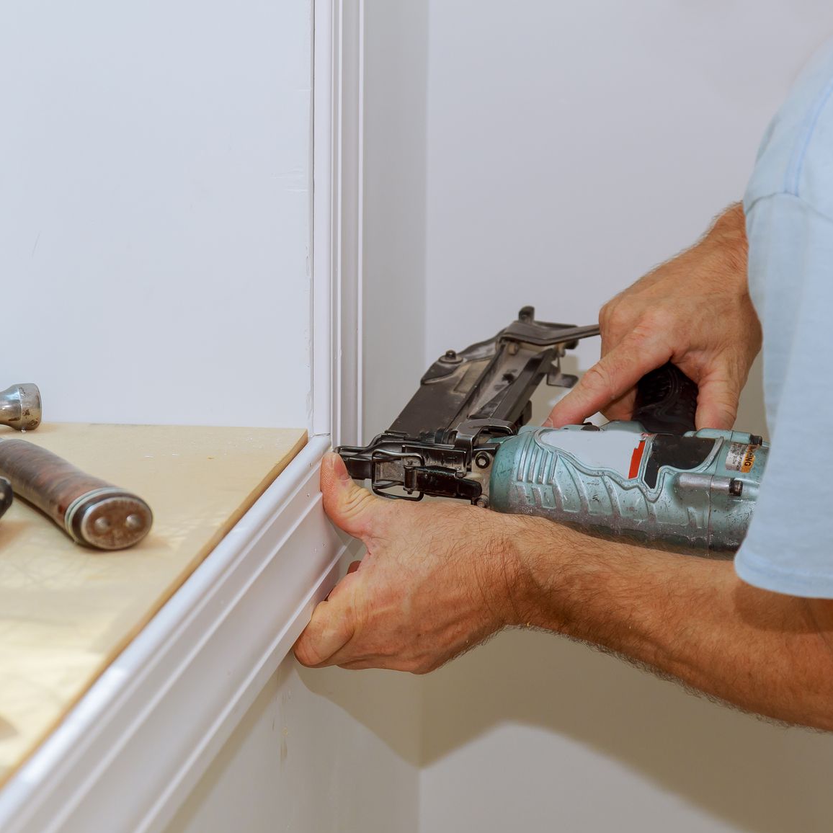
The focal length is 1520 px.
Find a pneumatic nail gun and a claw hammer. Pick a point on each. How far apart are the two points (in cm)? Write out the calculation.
Pneumatic nail gun: pixel (567, 461), depth ≈ 98.8 cm
Claw hammer: pixel (6, 457), depth ≈ 88.7 cm
Gap across the image ≈ 34.2 cm
Depth gap = 98.8 - 88.7 = 10.1 cm
Total distance = √(gap across the image² + depth gap²) = √(34.2² + 10.1²) = 35.7 cm
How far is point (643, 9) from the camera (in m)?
1.355
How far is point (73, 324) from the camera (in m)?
1.078
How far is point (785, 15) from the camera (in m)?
1.337
